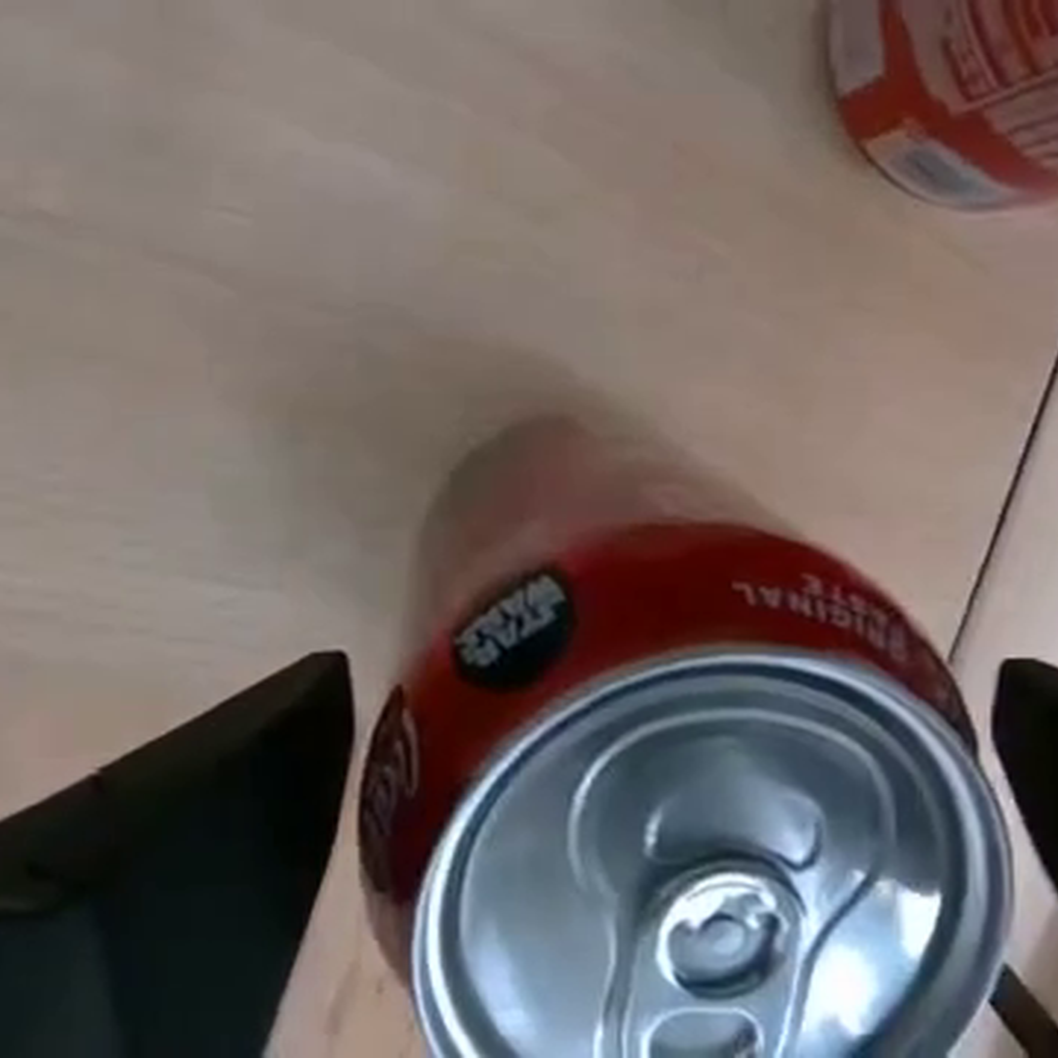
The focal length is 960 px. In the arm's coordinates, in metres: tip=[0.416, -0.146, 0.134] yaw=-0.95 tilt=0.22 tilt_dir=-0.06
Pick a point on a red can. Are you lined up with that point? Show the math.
Red can: at (686, 792)
Spot straight below the gripper: (698, 694)
Offset right in the image ≈ -0.008 m
Offset up in the image ≈ 0.001 m
Image right, in the arm's axes = (cos(yaw), sin(yaw)) = (cos(-0.95), sin(-0.95)) = (0.582, -0.813)
Image up, in the arm's axes = (-sin(yaw), cos(yaw)) = (0.813, 0.582)
Move = offset right * image right + offset up * image up = -0.008 * (0.582, -0.813) + 0.001 * (0.813, 0.582) = (-0.004, 0.007) m
New position = tip + move = (0.416, -0.146) + (-0.004, 0.007) = (0.412, -0.139) m
Length of the move = sqrt((-0.004)^2 + 0.007^2) = 0.008 m
Lined up (within 0.02 m)? 0.008 < 0.02, so yes
